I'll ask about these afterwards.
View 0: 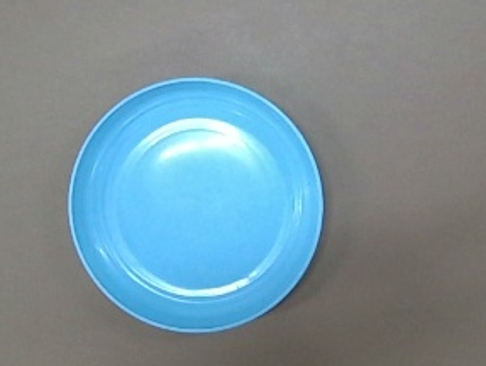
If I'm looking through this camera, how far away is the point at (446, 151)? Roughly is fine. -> 516 millimeters
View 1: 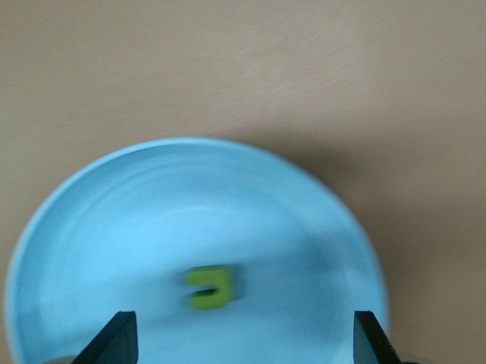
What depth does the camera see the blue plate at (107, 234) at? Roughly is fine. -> 207 millimeters
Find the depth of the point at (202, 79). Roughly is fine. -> 196 millimeters
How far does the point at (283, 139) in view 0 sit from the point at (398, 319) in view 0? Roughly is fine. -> 172 millimeters
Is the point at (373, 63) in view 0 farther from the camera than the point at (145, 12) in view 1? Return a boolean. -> True
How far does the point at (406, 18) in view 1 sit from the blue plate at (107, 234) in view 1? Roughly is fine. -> 196 millimeters
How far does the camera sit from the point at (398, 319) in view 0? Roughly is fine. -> 530 millimeters
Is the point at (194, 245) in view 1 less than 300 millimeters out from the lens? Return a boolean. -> True
